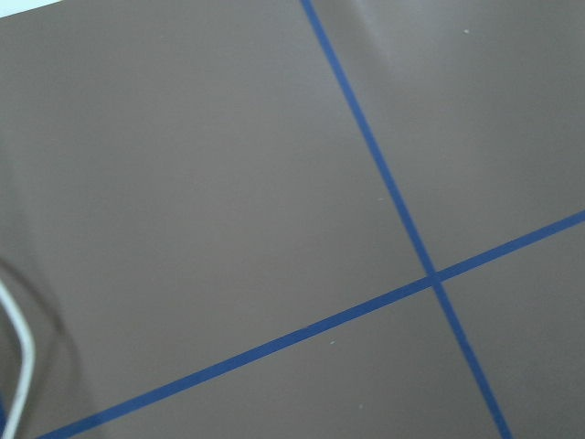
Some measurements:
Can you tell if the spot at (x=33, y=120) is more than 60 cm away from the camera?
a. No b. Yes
a
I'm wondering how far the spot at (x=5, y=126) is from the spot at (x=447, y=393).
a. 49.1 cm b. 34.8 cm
a
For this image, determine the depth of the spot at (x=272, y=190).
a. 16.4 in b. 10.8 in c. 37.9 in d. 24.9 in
a
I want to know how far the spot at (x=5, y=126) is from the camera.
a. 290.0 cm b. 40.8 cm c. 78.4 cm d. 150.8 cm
b
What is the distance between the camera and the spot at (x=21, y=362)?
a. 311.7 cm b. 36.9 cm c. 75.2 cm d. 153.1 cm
b
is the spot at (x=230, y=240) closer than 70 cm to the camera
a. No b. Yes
b
